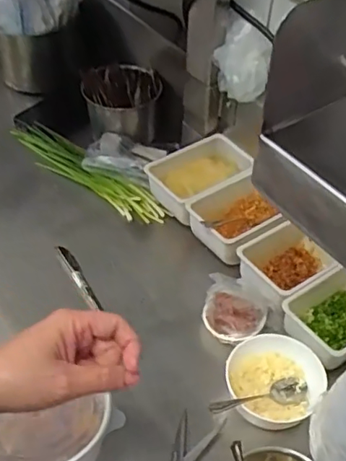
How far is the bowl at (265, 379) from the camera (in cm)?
60.7
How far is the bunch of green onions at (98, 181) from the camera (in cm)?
83.6
